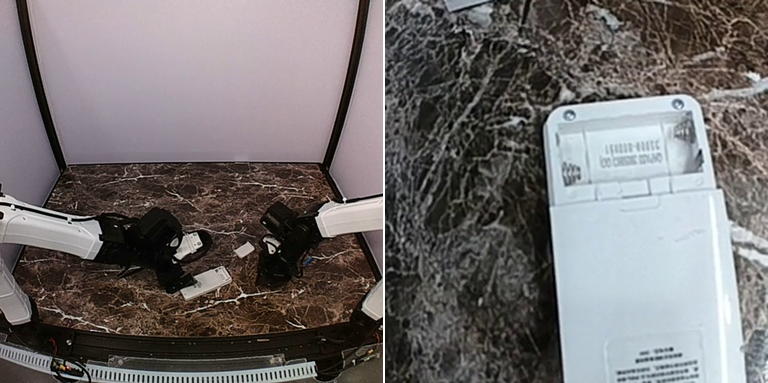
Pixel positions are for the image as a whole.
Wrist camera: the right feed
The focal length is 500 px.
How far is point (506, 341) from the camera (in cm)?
16.1
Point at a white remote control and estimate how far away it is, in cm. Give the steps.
Pixel: (644, 328)
Edges: (559, 320), (738, 305)
Apparent span = sqrt((738 - 559)**2 + (320 - 305)**2) = 180 px
True span ~ 5.4 cm
Distance = focal length * true span / apparent span = 500 * 5.4 / 180 = 15.0 cm
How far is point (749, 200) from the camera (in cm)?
16.0
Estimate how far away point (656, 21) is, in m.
0.180
